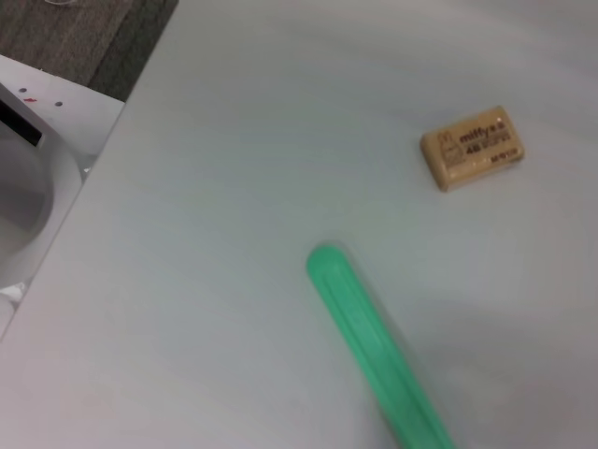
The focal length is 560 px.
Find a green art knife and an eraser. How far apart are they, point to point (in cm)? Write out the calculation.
Green art knife: at (374, 347), depth ≈ 19.8 cm
Eraser: at (469, 146), depth ≈ 20.9 cm
Gap across the image ≈ 8.0 cm
Depth gap = 20.9 - 19.8 = 1.1 cm
Total distance = √(gap across the image² + depth gap²) = √(8.0² + 1.1²) = 8.1 cm
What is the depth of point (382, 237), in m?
0.214
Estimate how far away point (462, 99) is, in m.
0.226
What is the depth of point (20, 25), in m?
1.046
